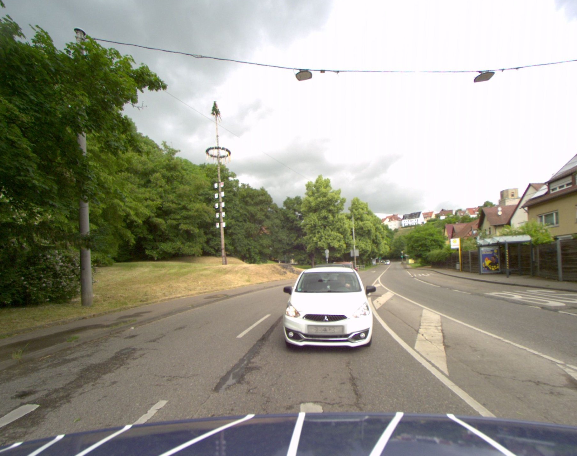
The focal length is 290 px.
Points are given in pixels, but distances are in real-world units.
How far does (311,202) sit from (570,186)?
29.6m

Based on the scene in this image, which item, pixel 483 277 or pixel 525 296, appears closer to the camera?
pixel 525 296

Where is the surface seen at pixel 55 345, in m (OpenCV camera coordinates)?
(-5.07, 2.58, 6.25)

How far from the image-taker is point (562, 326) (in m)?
6.48

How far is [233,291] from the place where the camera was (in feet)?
55.9

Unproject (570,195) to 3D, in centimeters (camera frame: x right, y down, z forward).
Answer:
(2482, -285, 2481)

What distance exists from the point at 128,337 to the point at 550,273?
19.9 metres

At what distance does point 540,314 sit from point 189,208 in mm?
37327

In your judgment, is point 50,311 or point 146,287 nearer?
point 50,311

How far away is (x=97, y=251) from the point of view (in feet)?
29.1

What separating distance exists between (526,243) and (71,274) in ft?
82.8

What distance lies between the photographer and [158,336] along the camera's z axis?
701 centimetres

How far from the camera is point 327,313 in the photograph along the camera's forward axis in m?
4.76

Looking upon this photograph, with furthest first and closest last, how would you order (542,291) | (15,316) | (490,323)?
(542,291) → (15,316) → (490,323)

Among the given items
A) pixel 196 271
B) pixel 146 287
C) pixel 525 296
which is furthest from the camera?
pixel 196 271

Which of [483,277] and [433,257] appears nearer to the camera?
[483,277]

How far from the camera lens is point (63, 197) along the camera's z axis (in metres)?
7.40

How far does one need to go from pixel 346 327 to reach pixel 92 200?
754 centimetres

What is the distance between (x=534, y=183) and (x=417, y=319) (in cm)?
4348

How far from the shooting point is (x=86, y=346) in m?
6.14

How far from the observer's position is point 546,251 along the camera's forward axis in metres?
15.4

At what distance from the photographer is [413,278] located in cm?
2561

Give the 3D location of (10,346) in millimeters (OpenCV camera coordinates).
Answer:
(-6080, 2625, 6351)
